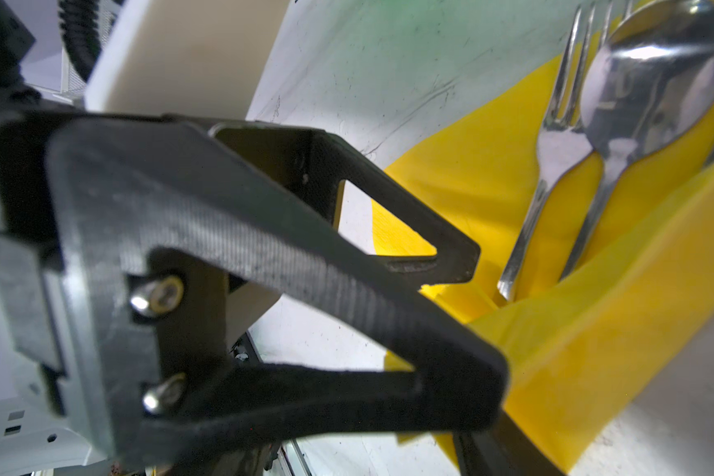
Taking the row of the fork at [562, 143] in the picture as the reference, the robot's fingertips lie below it.
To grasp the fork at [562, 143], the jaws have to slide right.
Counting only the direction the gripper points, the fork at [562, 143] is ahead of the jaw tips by 5.8 centimetres.
